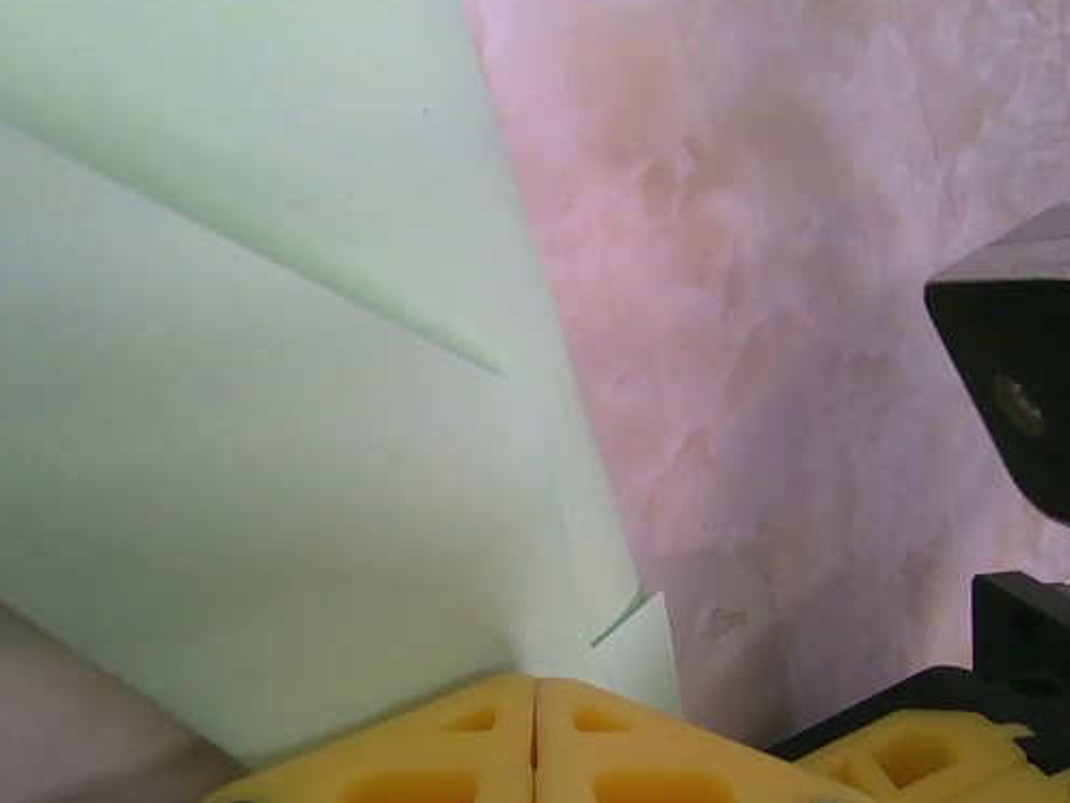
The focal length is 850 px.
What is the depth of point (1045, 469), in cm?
11.9
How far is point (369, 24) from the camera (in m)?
0.085
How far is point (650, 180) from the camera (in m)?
0.122
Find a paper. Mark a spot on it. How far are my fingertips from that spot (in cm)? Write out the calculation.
Where the fingertips would meet: pixel (536, 718), depth ≈ 9.4 cm
Paper: pixel (281, 510), depth ≈ 7.3 cm
Ahead = object depth - fingertip depth = 7.3 - 9.4 = -2.1 cm
Right of the fingertips ≈ -2.2 cm
Down from the fingertips ≈ -2.6 cm
Total distance = √(ahead² + right² + down²) = √((-2.1)² + (-2.2)² + (-2.6)²) = 4.0 cm
